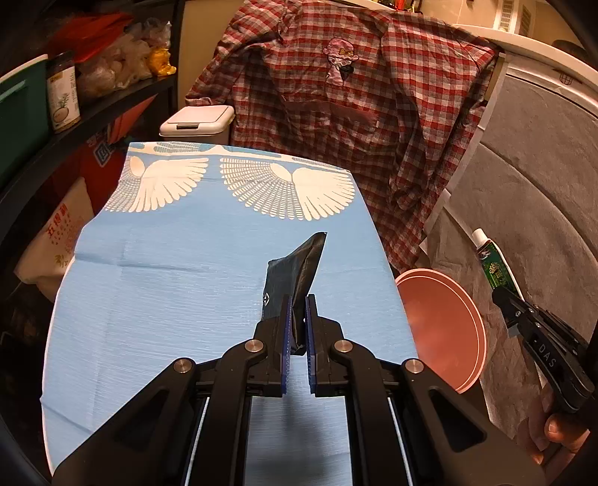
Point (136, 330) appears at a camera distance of 7.7 in.
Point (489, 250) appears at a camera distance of 6.7 in.
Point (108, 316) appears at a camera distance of 7.6 in.
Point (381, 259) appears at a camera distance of 13.0 in.
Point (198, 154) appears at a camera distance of 16.0 in.
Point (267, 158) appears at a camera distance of 17.7 in.
